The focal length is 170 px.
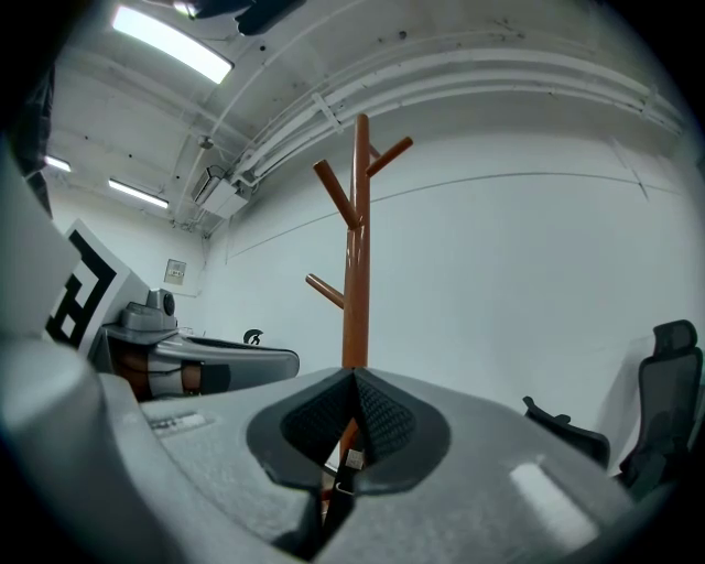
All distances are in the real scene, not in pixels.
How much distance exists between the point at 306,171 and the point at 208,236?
10.817 ft

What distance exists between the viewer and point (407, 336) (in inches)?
33.67

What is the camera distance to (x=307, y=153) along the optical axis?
1.82 m

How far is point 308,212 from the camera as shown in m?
1.50

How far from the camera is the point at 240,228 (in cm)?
227.9

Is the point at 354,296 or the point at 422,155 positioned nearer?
the point at 354,296

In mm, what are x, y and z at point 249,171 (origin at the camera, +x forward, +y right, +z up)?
(1557, -1235, 1299)

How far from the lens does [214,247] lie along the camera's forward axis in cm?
288.6

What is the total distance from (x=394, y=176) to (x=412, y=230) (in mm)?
517

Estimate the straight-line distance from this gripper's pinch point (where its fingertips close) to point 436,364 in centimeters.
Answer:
84.9

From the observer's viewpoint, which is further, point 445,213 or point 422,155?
point 422,155

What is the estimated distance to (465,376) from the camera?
0.66 meters

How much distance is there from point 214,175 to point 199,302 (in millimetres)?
2697

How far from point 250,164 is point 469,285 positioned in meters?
2.16

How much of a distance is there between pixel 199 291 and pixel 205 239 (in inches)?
48.59

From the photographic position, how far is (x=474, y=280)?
0.74 meters

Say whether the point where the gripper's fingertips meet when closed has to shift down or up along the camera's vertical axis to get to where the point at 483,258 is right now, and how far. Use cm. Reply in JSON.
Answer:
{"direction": "up", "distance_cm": 17.4}

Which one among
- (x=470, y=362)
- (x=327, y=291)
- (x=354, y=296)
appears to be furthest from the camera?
(x=470, y=362)

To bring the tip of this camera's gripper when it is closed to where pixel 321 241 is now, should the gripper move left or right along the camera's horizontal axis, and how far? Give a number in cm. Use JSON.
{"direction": "left", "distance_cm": 26.7}

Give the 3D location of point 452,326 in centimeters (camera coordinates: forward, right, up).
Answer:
(75.2, 49.1, -22.7)

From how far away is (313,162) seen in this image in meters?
1.70

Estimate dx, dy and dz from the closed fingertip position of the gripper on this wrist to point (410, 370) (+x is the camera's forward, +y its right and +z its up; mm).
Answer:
(695, 304, -423)

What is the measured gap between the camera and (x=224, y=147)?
54.25 inches

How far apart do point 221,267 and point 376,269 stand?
8.998 ft

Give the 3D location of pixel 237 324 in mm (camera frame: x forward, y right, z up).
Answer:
(1757, -1429, -525)

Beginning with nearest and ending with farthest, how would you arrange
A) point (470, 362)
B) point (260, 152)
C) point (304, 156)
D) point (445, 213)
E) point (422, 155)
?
1. point (470, 362)
2. point (445, 213)
3. point (422, 155)
4. point (260, 152)
5. point (304, 156)

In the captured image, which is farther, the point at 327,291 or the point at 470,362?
the point at 470,362
